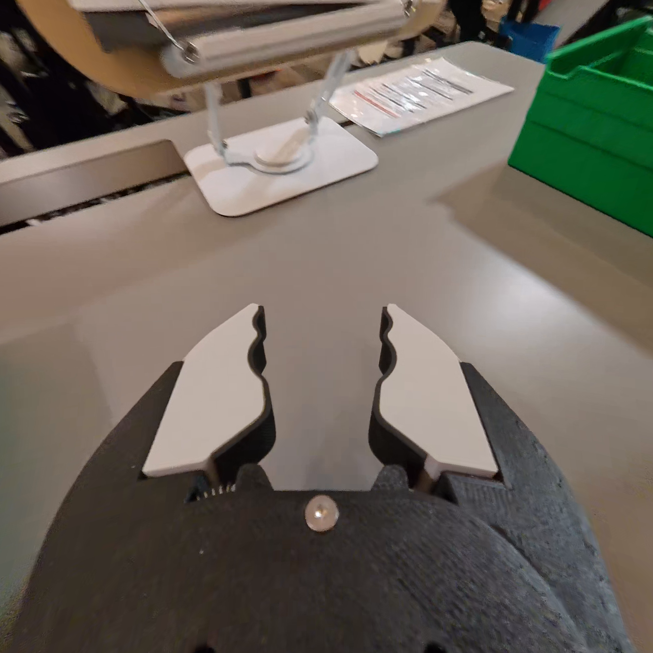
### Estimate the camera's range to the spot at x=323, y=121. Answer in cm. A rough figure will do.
42 cm

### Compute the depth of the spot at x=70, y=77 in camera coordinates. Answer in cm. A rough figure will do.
138 cm

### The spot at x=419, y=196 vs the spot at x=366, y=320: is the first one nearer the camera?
No

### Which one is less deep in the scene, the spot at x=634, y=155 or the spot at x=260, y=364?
The spot at x=260, y=364

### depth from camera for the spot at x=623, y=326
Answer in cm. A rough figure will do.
23 cm

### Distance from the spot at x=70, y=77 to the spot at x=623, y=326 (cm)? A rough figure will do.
230 cm

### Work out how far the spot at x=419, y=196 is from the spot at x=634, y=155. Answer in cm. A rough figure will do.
19 cm

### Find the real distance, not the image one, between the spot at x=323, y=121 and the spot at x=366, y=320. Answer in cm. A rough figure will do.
36 cm

